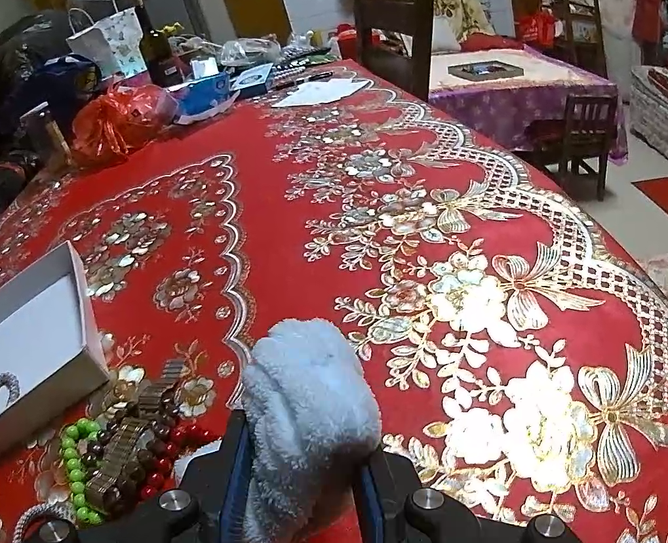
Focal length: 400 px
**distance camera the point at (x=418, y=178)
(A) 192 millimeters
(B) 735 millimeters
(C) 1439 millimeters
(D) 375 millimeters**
D

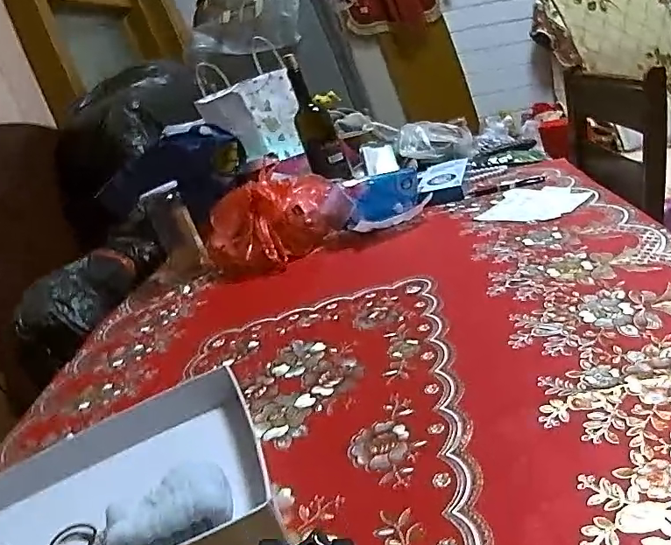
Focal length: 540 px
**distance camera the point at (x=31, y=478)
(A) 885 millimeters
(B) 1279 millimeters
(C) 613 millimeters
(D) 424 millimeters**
D

